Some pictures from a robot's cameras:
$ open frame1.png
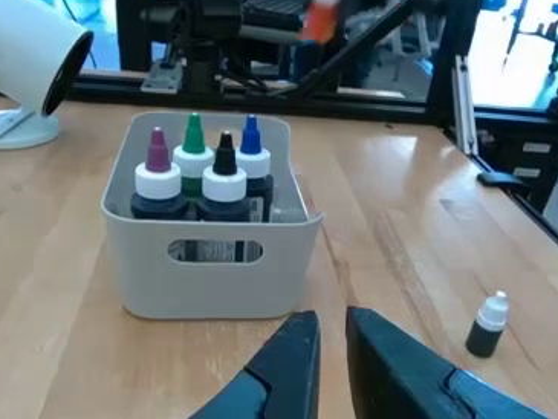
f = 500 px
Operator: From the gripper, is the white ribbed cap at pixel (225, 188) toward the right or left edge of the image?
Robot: left
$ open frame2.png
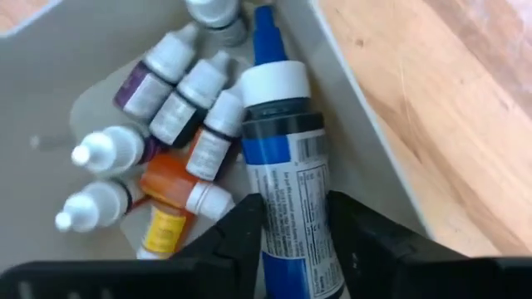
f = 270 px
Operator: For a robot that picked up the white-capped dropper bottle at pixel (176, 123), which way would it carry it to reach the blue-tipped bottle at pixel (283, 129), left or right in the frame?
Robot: right
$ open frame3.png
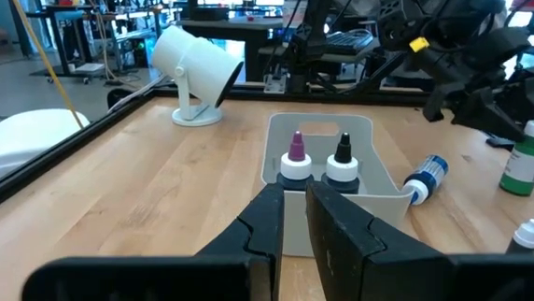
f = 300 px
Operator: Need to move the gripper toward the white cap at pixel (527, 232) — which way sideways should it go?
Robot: right
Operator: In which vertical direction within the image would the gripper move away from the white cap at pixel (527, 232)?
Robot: up
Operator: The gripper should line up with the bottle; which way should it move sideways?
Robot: right
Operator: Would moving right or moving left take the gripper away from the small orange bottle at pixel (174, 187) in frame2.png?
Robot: right
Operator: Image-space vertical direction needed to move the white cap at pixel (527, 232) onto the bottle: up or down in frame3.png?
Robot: up
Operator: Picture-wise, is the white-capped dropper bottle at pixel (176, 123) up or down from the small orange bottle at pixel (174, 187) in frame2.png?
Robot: up
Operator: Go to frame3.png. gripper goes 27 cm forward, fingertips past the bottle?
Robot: yes
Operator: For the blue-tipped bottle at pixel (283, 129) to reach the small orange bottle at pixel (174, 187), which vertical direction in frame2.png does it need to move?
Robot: down
